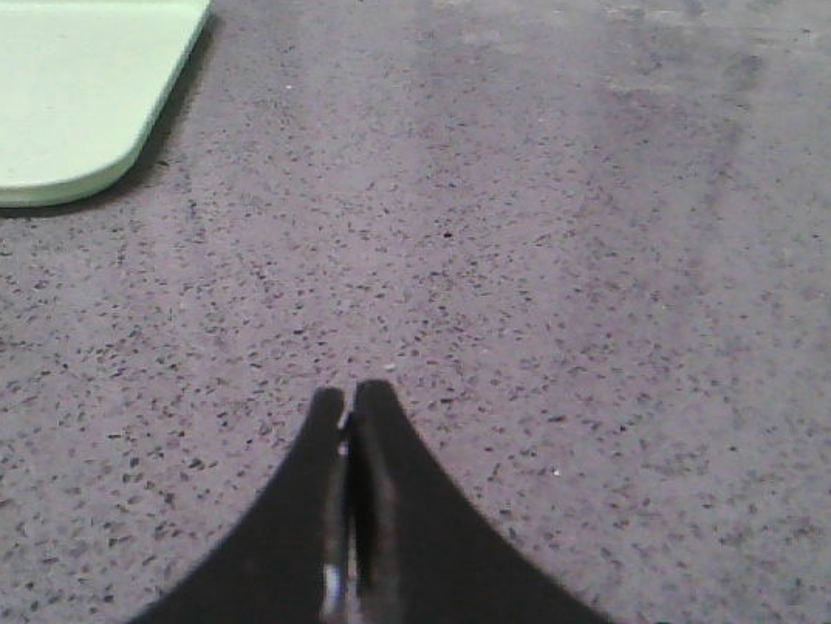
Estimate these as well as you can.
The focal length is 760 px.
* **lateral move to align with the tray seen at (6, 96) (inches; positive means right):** -7
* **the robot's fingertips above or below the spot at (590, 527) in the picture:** above
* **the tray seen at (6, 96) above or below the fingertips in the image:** above
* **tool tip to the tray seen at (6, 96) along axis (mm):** 269
